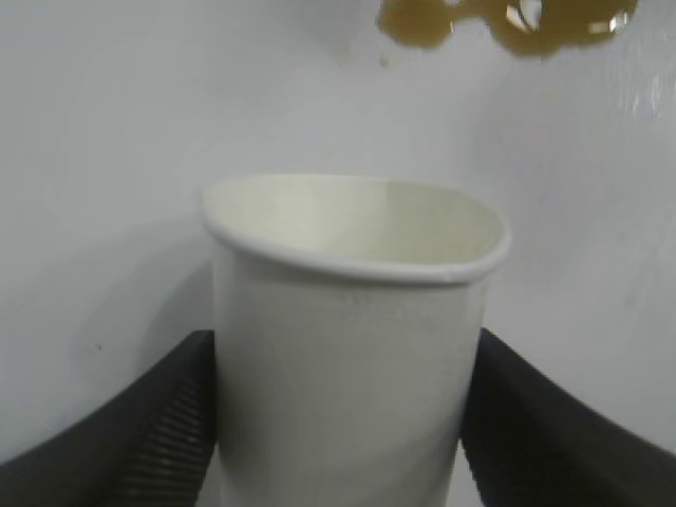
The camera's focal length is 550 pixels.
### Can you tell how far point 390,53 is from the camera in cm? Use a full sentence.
From where the picture was taken, point 390,53 is about 18.8 cm away.

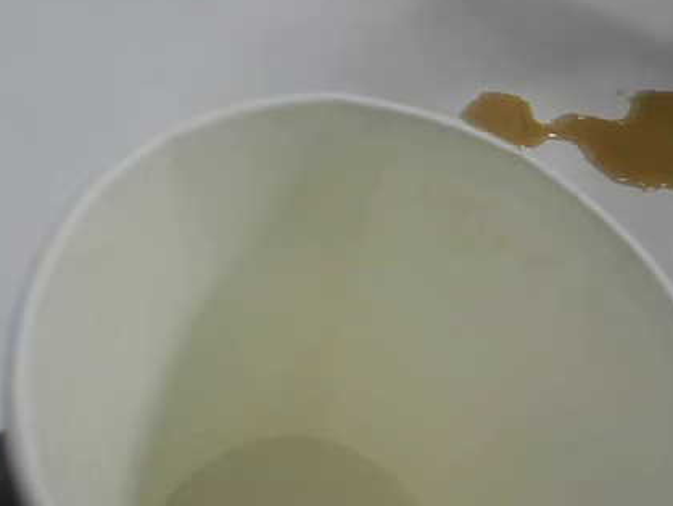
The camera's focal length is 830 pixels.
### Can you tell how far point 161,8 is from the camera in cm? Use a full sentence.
From where the picture was taken, point 161,8 is about 25.9 cm away.

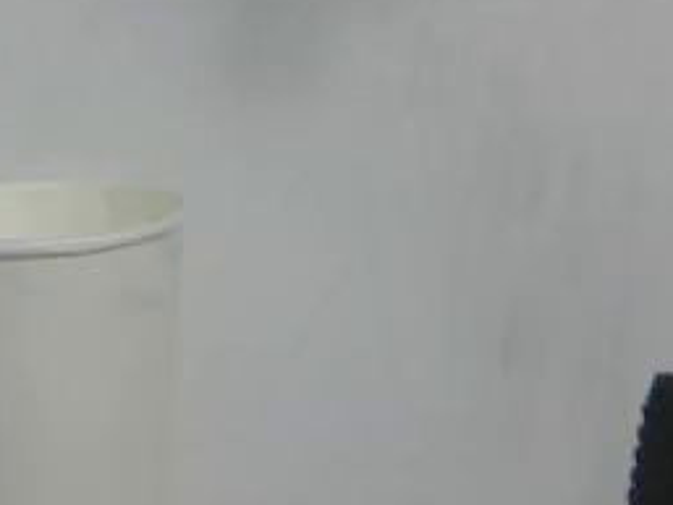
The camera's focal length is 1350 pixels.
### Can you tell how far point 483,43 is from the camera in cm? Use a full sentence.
From where the picture was taken, point 483,43 is about 35.4 cm away.

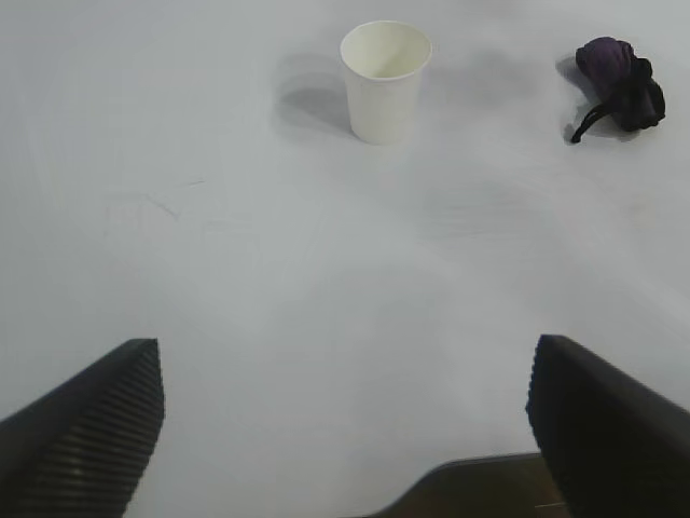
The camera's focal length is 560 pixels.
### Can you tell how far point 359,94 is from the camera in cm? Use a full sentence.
From where the picture was taken, point 359,94 is about 45.1 cm away.

